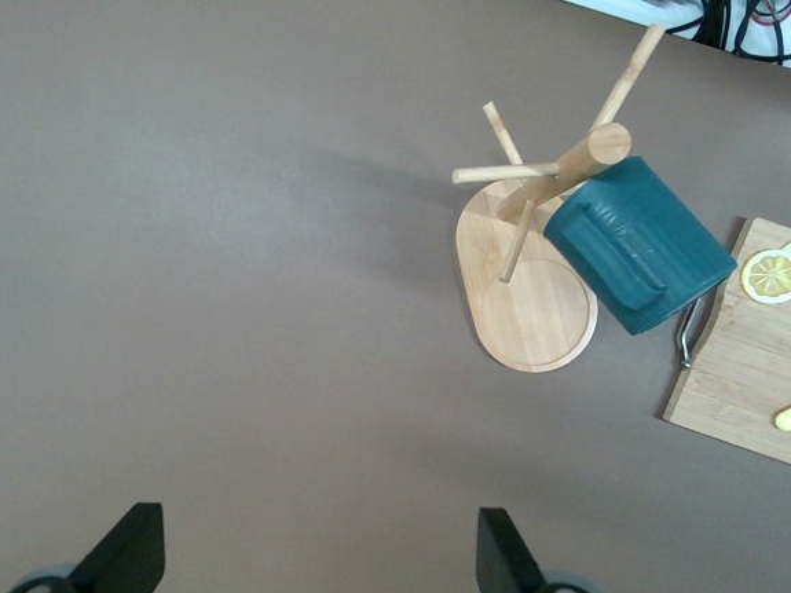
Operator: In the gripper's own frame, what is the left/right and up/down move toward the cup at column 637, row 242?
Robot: You'd move 188mm to the right and 106mm up.
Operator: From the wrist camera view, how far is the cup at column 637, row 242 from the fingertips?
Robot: Around 280mm, I'd say.
